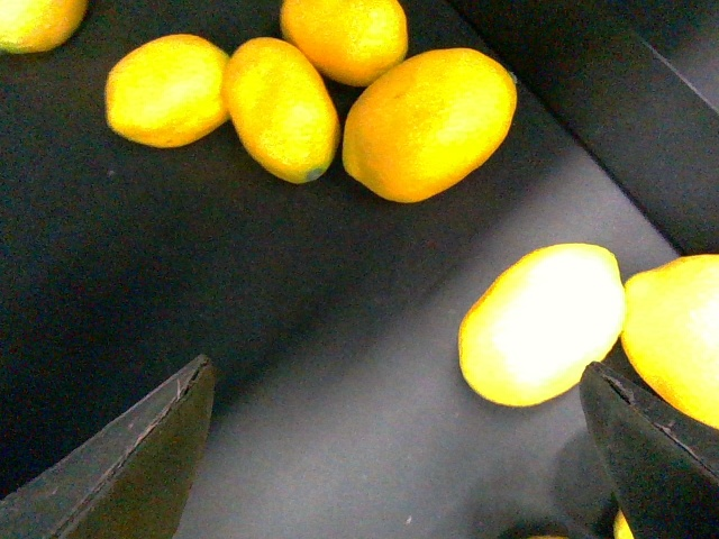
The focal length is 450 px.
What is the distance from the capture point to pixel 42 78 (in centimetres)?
30.5

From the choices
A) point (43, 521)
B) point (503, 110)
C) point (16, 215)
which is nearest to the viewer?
point (43, 521)

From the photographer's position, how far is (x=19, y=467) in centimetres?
24.6

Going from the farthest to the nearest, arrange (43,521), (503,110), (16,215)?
(16,215) → (503,110) → (43,521)

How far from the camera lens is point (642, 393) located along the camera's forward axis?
86mm

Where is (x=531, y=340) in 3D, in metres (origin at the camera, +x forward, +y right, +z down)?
(0.175, 0.067, 0.026)

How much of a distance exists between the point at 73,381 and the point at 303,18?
237 millimetres

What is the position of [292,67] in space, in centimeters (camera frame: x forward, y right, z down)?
(22.2, -3.4, -10.3)

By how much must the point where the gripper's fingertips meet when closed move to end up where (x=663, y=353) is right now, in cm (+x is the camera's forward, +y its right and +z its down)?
(7.2, 11.0, 0.8)

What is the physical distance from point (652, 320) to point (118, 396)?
26.5cm

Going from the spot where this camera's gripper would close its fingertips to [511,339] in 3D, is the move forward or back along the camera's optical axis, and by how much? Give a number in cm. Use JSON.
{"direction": "forward", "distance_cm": 7.7}

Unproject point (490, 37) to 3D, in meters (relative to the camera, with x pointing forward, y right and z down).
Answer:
(0.255, 0.075, -0.136)

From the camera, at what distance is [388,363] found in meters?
0.229

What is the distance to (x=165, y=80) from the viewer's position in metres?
0.233

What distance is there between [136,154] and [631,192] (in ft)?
0.942

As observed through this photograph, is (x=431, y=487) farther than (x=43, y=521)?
Yes

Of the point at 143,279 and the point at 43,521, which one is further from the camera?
the point at 143,279

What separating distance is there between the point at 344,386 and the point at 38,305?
194 mm

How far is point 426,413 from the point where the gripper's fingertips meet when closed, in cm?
13.0

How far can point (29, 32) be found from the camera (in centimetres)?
28.0

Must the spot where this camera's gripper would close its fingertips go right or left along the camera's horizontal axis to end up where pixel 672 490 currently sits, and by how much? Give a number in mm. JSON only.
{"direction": "right", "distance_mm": 45}

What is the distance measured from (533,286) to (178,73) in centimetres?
20.6

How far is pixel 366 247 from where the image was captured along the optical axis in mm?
246

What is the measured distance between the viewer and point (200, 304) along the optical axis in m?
0.254

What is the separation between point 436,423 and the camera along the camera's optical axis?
0.712 ft

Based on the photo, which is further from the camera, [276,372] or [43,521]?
[276,372]

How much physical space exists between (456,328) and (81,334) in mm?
215
